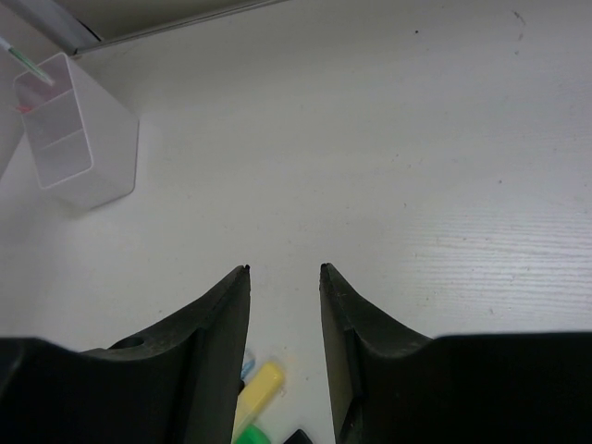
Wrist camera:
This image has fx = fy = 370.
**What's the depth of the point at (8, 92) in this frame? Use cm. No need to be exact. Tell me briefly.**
The point at (8, 92) appears at a camera distance of 70 centimetres.

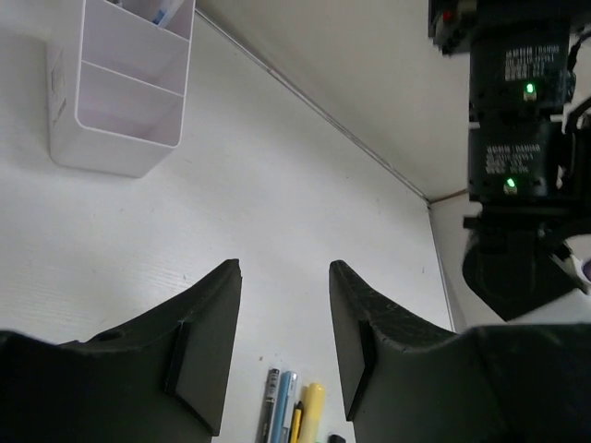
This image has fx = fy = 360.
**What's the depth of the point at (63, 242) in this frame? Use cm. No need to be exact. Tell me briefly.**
The point at (63, 242) appears at a camera distance of 31 centimetres.

